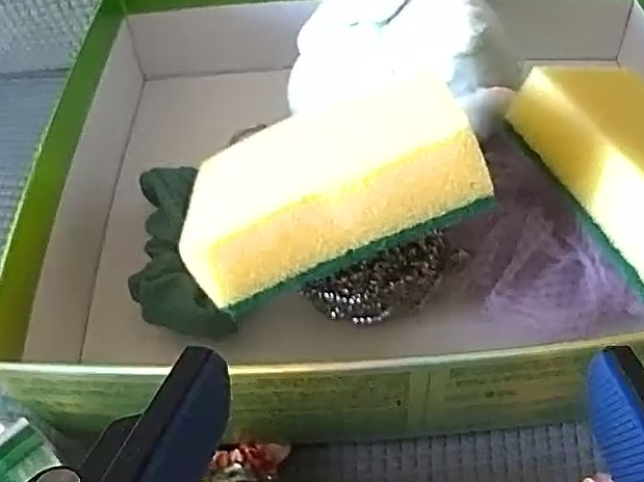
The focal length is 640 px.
How much does the yellow-green sponge seen at 320,189 measure along its longest side?

Judging from the image, the yellow-green sponge seen at 320,189 is about 9.1 centimetres long.

what is distance of the green box to the camera

Measured from the camera, the green box is 32.1 centimetres away.

In the actual world, the yellow-green sponge seen at 320,189 is how far from the green box seen at 182,62?

A straight line from the yellow-green sponge seen at 320,189 to the green box seen at 182,62 would be 18.6 centimetres long.

From this vantage point, how far off is the yellow-green sponge seen at 320,189?

The range from the camera to the yellow-green sponge seen at 320,189 is 17.6 centimetres.

